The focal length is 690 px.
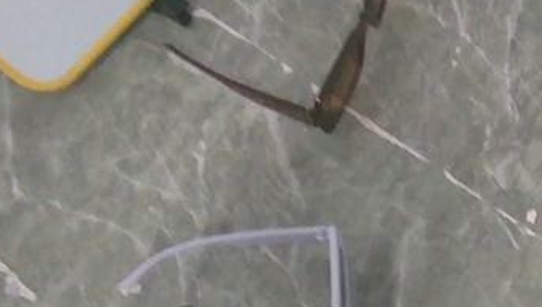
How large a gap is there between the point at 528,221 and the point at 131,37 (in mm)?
320

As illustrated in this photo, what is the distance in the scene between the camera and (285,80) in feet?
1.64

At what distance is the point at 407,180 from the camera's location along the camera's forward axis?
44.0 cm

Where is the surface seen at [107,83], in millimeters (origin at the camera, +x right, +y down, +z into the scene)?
(-112, -48, 540)

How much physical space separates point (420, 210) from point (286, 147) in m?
0.10

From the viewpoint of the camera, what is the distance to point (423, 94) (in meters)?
0.46

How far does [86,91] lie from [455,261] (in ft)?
0.97

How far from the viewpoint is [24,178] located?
52.4 cm

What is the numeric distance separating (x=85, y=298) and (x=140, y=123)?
0.13 metres

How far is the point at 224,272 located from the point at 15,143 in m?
0.19

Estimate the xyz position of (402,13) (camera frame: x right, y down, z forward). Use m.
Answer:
(0.095, -0.099, 0.495)

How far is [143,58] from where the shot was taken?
540 mm

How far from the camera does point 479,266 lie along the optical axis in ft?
1.32

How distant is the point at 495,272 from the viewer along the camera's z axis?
398mm

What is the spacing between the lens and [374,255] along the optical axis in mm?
426

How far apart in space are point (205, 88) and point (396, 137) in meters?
0.14

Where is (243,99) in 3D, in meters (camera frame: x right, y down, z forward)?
(-0.016, -0.036, 0.502)

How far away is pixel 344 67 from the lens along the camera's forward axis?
457mm
